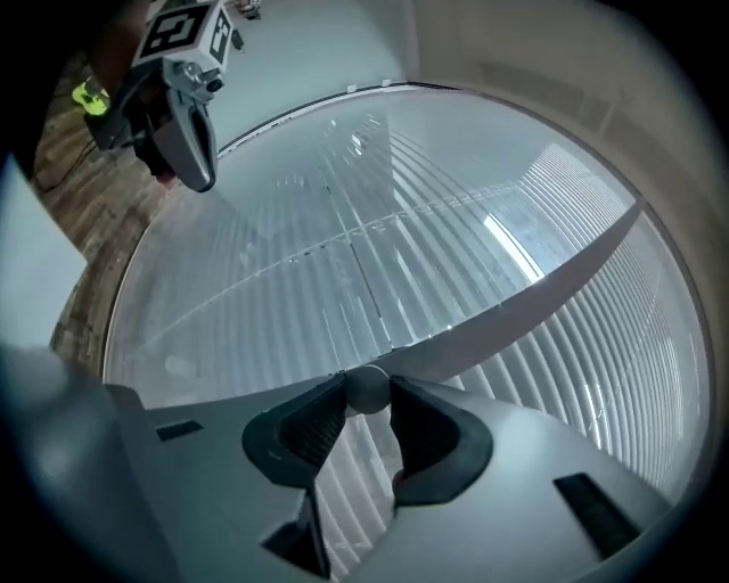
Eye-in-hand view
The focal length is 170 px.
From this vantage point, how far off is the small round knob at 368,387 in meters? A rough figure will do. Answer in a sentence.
The small round knob at 368,387 is at a depth of 0.10 metres.

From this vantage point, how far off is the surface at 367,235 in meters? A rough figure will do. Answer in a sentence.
The surface at 367,235 is at a depth of 0.19 metres.

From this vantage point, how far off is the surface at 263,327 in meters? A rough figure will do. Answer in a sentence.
The surface at 263,327 is at a depth of 0.16 metres.

